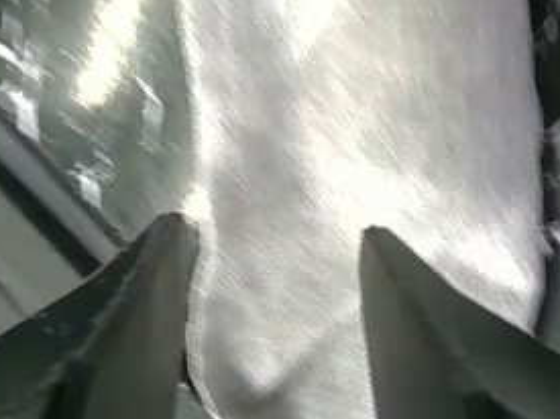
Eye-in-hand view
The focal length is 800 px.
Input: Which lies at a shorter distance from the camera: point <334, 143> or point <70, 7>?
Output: Point <334, 143>
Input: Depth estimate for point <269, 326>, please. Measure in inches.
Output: ~8.4 inches
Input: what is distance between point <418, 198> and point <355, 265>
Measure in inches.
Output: ~1.1 inches
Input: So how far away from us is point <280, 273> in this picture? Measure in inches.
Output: ~8.0 inches
